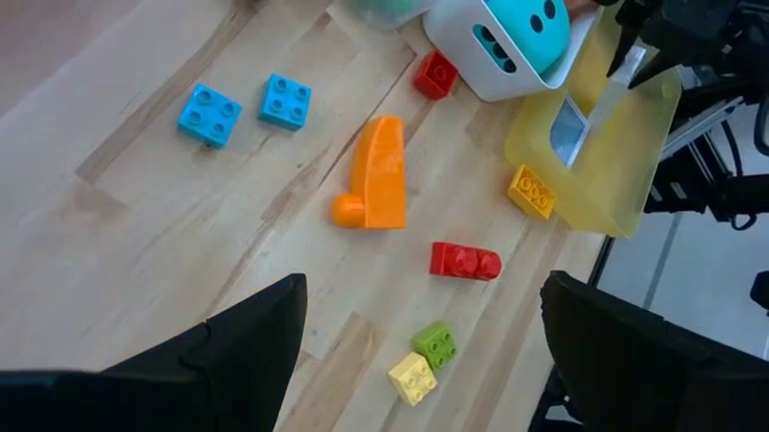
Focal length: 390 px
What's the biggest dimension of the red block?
about 6.7 cm

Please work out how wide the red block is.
about 2.9 cm

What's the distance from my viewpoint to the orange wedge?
about 31.9 cm

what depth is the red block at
about 35.7 cm

